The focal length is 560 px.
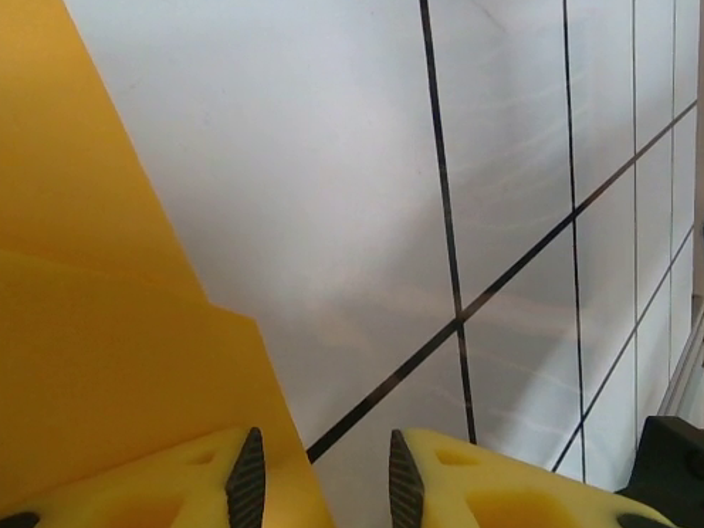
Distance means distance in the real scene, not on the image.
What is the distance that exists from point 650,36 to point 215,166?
30.9 centimetres

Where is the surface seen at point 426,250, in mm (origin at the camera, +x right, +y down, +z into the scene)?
(19, -4, 145)

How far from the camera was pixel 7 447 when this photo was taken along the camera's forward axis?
63 mm

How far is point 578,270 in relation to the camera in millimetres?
245

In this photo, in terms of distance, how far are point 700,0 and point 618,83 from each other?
22.7 cm

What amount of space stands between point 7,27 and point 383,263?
0.088m

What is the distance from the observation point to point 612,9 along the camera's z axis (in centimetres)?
25.5

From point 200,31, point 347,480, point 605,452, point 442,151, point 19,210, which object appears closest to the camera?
point 19,210

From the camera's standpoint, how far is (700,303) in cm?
54.5

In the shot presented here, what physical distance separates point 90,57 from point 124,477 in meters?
0.055

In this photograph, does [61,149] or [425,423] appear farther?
[425,423]

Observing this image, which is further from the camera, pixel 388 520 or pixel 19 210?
pixel 388 520

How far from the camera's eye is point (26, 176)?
65mm

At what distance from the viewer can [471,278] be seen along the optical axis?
6.57 inches

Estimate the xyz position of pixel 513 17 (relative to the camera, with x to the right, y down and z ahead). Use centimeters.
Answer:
(5.0, -7.6, 17.4)

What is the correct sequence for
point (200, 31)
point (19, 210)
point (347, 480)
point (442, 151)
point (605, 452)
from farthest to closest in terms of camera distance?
point (605, 452) → point (442, 151) → point (347, 480) → point (200, 31) → point (19, 210)

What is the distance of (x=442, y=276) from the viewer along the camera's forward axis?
6.02 inches

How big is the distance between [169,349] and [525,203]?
146 millimetres

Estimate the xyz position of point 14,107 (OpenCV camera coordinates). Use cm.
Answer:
(-4.0, -1.9, 6.3)

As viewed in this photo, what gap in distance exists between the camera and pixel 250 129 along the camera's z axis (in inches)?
3.76

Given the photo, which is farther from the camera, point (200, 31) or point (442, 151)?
point (442, 151)

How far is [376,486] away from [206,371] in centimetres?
6.8

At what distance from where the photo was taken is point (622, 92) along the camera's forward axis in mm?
278
